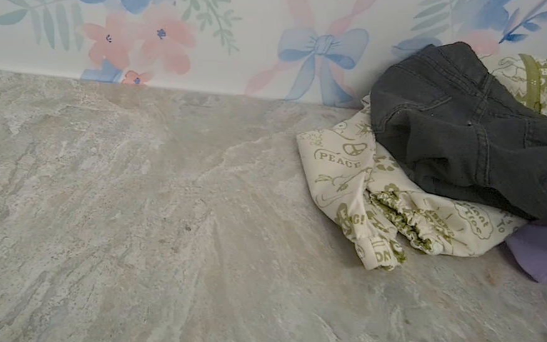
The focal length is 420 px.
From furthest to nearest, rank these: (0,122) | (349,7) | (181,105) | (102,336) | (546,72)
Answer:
(546,72) > (349,7) > (181,105) > (0,122) > (102,336)

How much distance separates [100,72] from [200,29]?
0.14 m

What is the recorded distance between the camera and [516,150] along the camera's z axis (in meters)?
0.50

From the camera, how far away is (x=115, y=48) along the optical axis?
506 mm

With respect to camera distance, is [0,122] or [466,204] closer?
[0,122]

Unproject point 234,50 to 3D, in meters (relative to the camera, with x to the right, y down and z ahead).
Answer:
(-0.058, -0.158, 0.572)

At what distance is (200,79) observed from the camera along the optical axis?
1.899 feet

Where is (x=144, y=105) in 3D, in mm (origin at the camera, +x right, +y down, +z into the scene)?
(-160, -75, 489)

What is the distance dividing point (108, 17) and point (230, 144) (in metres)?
0.21

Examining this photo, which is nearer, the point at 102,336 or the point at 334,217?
the point at 102,336

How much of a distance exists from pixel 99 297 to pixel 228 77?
1.206ft

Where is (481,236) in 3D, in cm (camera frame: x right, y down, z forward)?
(21.1, 6.0, 48.7)

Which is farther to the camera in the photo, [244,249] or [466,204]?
[466,204]

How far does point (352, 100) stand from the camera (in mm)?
707

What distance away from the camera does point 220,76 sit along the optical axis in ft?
1.93

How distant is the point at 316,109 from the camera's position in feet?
2.06

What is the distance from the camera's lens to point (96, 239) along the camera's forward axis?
0.33 meters

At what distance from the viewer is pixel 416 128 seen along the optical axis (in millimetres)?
490

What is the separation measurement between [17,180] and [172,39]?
266 millimetres

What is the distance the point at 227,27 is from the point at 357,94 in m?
0.26

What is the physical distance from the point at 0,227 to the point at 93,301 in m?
0.10

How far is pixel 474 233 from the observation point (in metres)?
0.48

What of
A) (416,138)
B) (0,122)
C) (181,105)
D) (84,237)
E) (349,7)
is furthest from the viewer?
(349,7)
